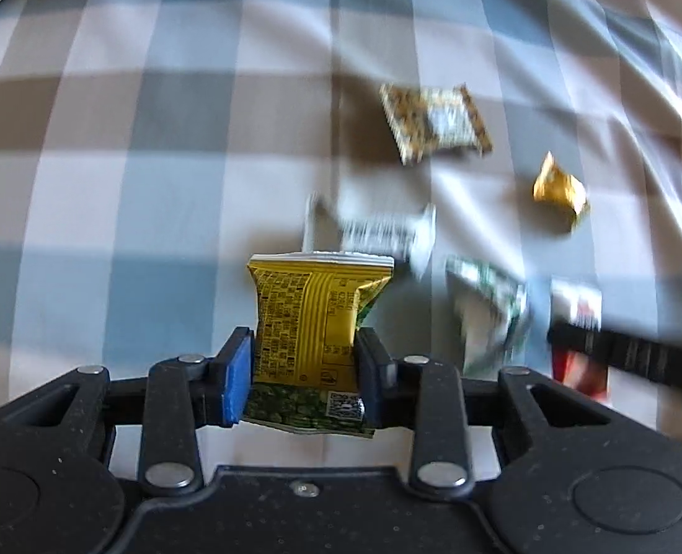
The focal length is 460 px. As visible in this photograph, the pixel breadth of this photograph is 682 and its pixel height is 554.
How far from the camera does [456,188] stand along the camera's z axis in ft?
0.931

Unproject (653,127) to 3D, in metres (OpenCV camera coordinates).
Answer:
(0.278, -0.122, 0.322)

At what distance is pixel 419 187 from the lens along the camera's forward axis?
0.916 feet

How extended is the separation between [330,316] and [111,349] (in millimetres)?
160

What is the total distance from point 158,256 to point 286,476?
0.214 meters

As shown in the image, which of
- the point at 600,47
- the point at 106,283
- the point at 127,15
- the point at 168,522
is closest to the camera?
the point at 168,522

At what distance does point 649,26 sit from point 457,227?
31.1 cm

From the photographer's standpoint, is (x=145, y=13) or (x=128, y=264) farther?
(x=145, y=13)

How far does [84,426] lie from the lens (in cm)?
7.0

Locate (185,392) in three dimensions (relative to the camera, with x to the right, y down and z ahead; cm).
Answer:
(-3.0, 2.3, 8.5)

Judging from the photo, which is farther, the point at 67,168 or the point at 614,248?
the point at 614,248

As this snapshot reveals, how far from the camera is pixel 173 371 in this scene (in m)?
0.093

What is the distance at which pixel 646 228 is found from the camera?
1.000 feet

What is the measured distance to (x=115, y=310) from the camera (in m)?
0.242

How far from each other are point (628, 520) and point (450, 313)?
0.224 m

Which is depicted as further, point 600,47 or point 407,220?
point 600,47

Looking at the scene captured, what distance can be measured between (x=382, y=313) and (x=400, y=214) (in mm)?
61

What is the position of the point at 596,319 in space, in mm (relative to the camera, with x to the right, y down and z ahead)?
(147, 27, 236)

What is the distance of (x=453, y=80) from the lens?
300mm

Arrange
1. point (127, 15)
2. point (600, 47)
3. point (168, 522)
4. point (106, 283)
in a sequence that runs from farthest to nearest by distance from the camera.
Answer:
point (600, 47) → point (127, 15) → point (106, 283) → point (168, 522)

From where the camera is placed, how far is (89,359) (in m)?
0.235

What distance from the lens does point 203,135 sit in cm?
26.7

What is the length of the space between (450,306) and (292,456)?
125 millimetres
